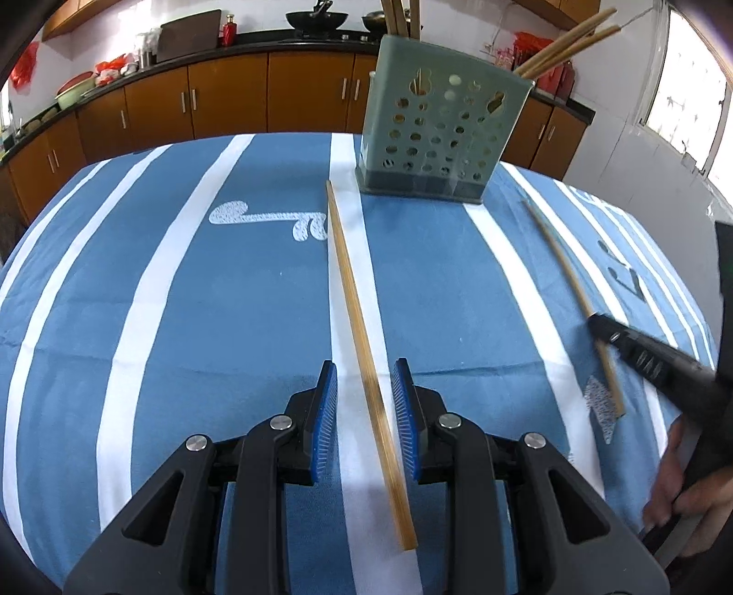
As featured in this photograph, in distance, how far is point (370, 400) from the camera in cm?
12.6

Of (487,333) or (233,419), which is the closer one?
(233,419)

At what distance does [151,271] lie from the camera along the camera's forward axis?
0.504 ft

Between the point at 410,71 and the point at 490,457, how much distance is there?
0.22 metres

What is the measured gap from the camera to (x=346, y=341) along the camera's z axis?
5.72 inches

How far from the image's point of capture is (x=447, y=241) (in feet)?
0.70

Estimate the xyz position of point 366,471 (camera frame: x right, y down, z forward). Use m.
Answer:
(0.000, 0.075, 0.105)

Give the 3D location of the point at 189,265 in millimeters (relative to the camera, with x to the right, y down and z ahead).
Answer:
(-117, -21, 162)

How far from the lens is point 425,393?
0.310 ft

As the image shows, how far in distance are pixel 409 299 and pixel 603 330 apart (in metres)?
0.15

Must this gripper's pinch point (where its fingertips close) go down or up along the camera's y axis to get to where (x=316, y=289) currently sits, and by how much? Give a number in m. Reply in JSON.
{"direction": "up", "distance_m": 0.039}

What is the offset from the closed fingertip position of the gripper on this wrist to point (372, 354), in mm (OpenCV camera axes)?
(4, -6, 12)

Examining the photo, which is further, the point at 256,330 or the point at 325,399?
the point at 256,330

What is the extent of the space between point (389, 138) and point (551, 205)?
10.53 inches

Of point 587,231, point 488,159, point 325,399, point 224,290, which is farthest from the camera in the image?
point 587,231

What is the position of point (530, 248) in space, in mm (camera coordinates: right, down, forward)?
(155, -46, 231)

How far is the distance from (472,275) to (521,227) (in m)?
0.12

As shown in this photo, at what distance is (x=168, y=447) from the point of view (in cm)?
9.3

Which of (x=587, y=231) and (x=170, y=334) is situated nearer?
(x=170, y=334)

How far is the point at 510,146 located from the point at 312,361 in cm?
173.9

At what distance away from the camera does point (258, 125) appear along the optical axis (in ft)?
3.54

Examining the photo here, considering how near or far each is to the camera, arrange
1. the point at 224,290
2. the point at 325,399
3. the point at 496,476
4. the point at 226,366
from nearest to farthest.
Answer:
the point at 496,476 → the point at 325,399 → the point at 226,366 → the point at 224,290

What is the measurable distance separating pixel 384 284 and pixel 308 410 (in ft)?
0.34

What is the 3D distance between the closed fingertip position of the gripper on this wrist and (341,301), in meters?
0.05

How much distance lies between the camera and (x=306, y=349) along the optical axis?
139 mm

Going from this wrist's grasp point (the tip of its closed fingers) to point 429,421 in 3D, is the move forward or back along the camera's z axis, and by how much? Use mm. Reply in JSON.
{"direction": "back", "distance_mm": 51}

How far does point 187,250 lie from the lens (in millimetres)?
170
